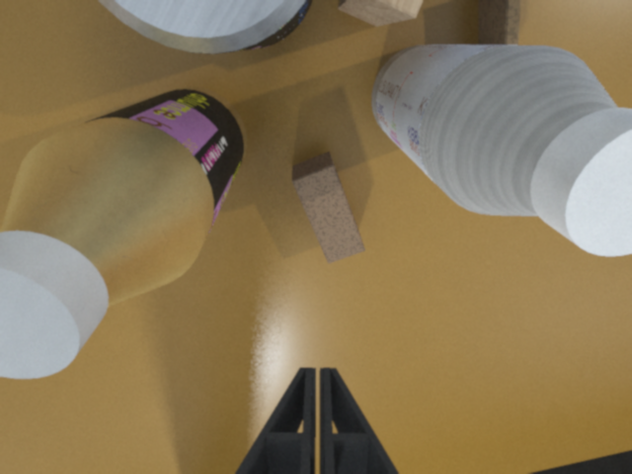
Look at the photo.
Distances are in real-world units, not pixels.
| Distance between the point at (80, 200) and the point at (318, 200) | 14 cm |
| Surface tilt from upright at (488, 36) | 0 deg |
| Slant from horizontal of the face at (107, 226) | 64 deg |
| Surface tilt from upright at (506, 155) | 24 deg |
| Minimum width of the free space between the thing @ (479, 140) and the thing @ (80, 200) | 8 cm |
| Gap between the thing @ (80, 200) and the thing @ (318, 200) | 3 cm |
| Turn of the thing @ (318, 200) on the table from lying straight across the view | 69 deg |
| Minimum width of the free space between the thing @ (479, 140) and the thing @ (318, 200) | 3 cm |
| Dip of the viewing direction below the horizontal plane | 62 deg |
